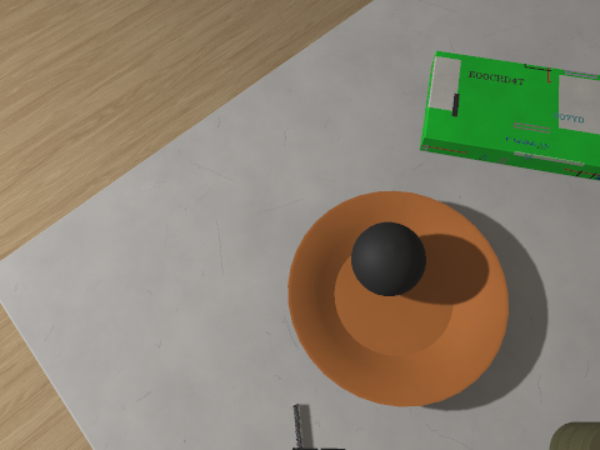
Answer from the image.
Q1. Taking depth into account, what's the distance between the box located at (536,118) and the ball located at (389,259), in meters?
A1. 0.207

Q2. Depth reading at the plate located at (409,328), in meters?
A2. 0.371

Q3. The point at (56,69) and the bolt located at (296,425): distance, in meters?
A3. 1.326

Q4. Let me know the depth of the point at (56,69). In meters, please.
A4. 1.332

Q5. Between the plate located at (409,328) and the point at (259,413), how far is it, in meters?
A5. 0.132

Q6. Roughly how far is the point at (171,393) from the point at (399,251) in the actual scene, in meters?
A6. 0.202

